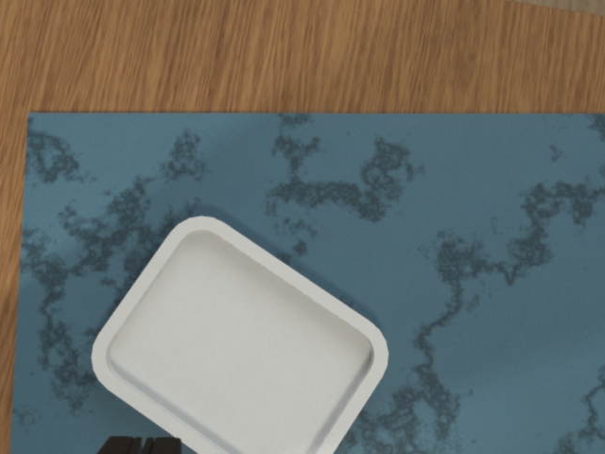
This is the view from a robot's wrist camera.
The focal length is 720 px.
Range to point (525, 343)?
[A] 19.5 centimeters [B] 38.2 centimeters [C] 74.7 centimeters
B
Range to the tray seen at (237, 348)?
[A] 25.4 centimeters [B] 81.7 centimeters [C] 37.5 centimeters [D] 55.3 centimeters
C
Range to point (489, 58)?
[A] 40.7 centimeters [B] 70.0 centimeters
A
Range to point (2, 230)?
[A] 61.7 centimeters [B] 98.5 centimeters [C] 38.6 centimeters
C
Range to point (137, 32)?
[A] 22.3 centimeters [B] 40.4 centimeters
B
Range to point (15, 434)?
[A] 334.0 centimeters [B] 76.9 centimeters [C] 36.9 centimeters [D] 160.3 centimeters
C
